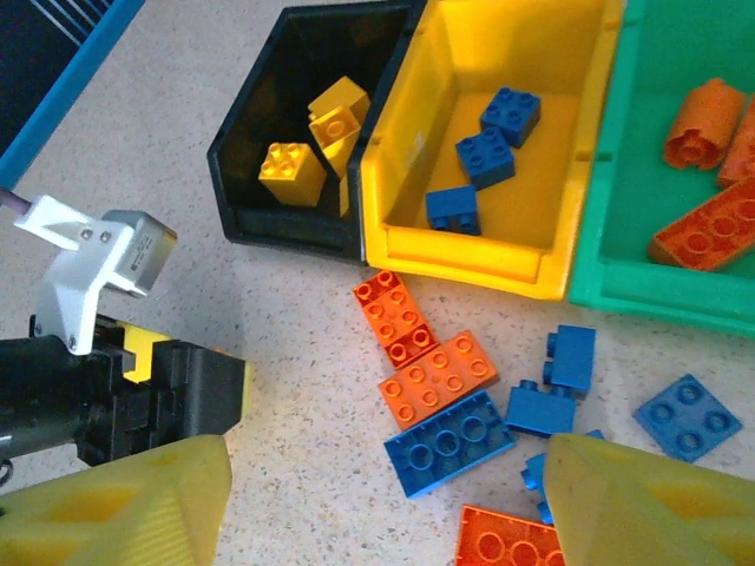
Q: If you swept your eyes up from the bottom edge of the picture, which of the orange brick seen at x=457, y=368 or the separate blue square brick seen at x=512, y=112 would you come to first?
A: the orange brick
Q: Scanning the image like a line of English text, which would you come to first, the orange lego seen at x=701, y=132 or the orange brick seen at x=457, y=368?
A: the orange brick
Q: Tracing a straight line with your finger from the orange lego seen at x=701, y=132 toward the orange brick seen at x=457, y=368, do you move left or right?
A: left
Q: If this image were a map with north pointing down, which of the separate blue square brick seen at x=512, y=112 or the orange brick seen at x=457, y=368 would lie further north?
A: the orange brick
